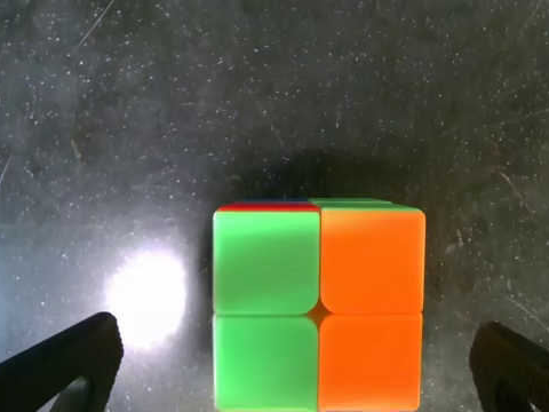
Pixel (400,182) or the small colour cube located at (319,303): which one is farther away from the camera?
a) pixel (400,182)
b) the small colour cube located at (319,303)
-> a
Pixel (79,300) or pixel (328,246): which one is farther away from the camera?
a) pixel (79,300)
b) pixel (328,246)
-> a
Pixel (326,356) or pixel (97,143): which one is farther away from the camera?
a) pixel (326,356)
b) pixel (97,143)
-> b
